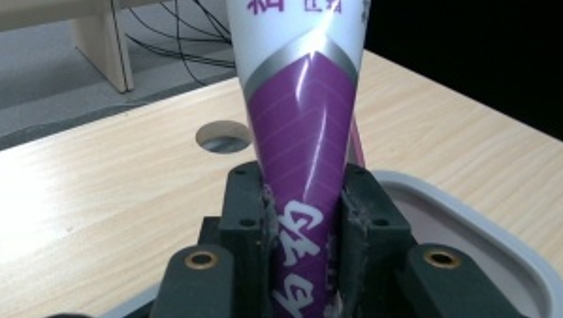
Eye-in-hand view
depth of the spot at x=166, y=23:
182.7 cm
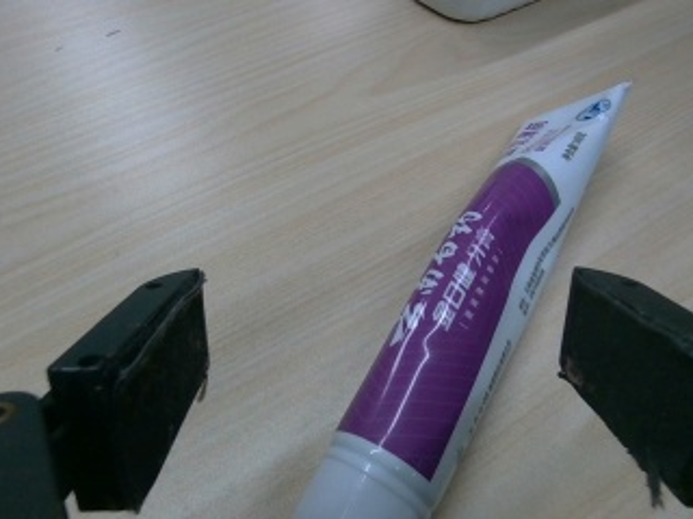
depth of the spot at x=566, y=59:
25.1 cm
